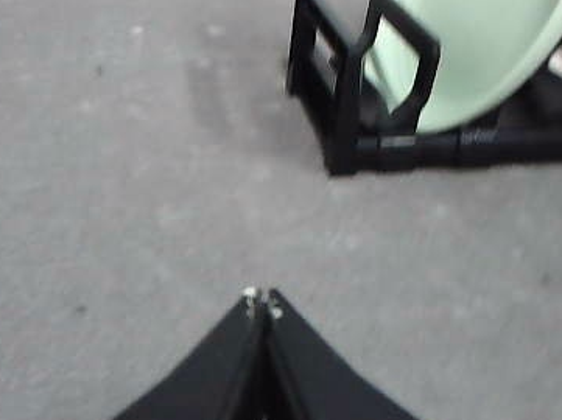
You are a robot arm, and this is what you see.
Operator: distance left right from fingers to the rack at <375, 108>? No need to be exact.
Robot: right: 7 cm
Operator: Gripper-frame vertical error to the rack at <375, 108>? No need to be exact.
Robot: down: 4 cm
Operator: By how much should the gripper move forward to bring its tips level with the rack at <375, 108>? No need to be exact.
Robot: 30 cm
